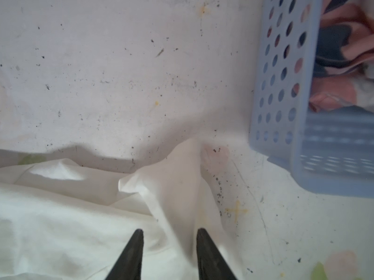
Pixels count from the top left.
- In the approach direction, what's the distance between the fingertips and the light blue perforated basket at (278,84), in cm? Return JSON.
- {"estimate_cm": 6.8}
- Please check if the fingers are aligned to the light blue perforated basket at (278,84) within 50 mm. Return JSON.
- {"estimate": false}
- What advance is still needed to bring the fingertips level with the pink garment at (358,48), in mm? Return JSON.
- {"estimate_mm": 65}
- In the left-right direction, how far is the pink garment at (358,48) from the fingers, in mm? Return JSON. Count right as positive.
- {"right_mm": 133}
